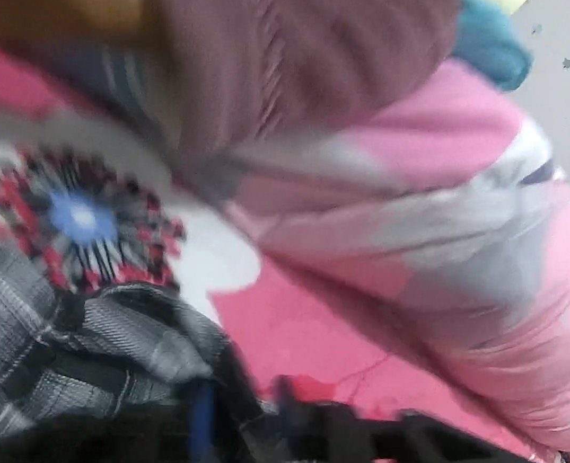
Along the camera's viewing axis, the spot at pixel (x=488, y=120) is 0.305 metres out.
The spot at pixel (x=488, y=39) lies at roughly 0.352 metres from the camera.
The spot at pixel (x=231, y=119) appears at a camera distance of 0.196 metres.
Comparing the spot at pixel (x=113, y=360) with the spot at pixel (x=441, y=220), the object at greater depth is the spot at pixel (x=441, y=220).
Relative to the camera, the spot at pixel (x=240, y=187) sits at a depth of 0.299 metres.
